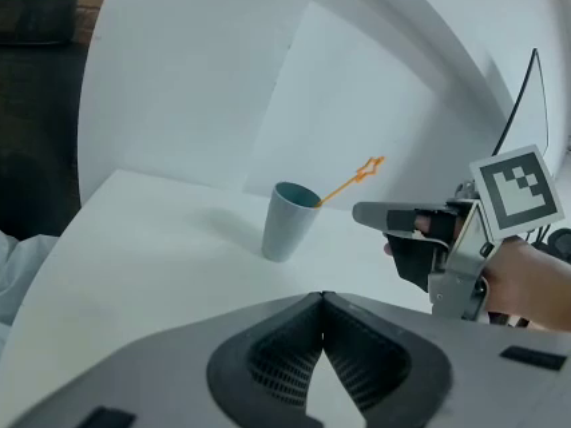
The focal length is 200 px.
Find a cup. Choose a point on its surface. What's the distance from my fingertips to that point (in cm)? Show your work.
Where the fingertips would meet: pixel (330, 289), depth: about 11.0 cm
Cup: pixel (292, 211), depth: about 27.4 cm
Forward = object depth - fingertip depth = 27.4 - 11.0 = 16.4 cm
Right of the fingertips: about -4.1 cm
Down from the fingertips: about -3.3 cm
Distance = sqrt(forward^2 + right^2 + down^2) = sqrt(16.4^2 + (-4.1)^2 + (-3.3)^2) = 17.2 cm
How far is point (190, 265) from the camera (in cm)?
24.3
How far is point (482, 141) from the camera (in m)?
1.067
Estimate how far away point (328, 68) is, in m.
0.566
